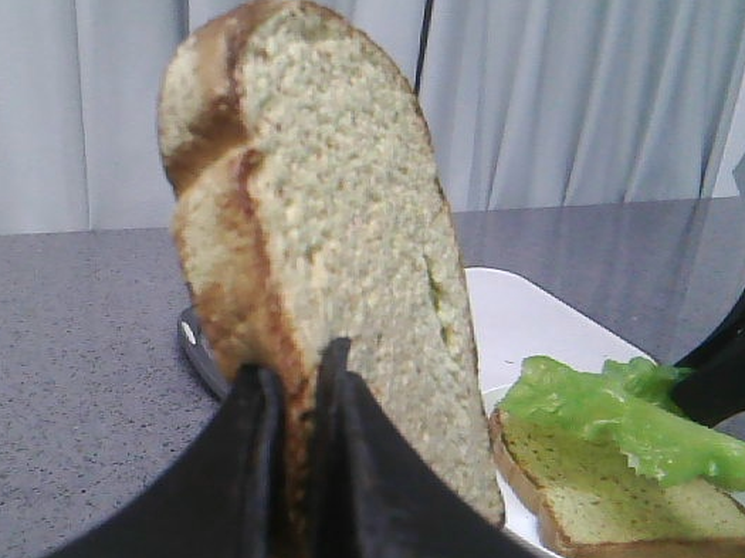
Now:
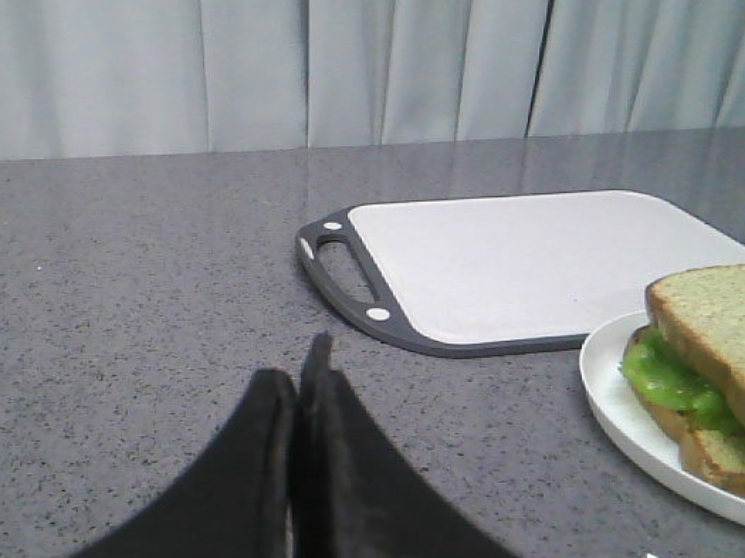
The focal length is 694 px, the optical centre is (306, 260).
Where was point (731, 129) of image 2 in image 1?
[577, 208]
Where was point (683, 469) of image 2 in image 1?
[541, 544]
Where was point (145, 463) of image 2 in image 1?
out of view
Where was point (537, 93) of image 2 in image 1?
hidden
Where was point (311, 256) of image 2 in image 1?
[192, 340]
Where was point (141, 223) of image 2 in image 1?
[14, 308]
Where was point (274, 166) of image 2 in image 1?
[157, 245]
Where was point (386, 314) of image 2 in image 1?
hidden
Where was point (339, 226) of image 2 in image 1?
hidden
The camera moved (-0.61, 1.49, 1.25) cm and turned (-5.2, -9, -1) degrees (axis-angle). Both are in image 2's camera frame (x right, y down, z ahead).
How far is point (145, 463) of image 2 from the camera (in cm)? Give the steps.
In image 1: out of view, so can't triangulate
Estimated depth ≈ 34.6 cm
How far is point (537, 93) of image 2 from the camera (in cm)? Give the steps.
In image 1: hidden, so can't triangulate
Estimated depth ≈ 87.2 cm
